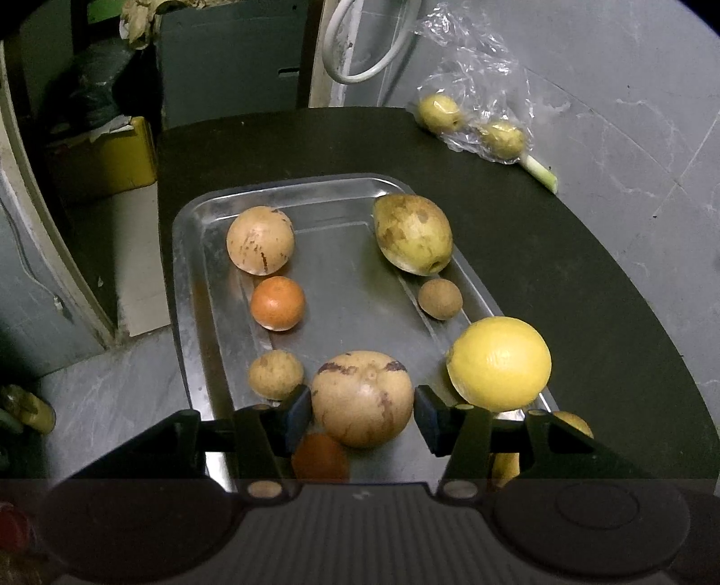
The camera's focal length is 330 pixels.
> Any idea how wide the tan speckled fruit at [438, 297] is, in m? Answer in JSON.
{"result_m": 0.027}
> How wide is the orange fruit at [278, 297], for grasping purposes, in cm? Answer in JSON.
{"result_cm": 3.3}
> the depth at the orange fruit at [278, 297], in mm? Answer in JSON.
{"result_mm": 188}
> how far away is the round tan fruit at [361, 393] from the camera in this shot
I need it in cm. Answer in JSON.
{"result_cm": 14.6}
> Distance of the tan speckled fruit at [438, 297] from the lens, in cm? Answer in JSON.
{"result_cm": 21.7}
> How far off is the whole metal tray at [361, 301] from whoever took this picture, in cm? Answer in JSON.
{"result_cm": 22.9}
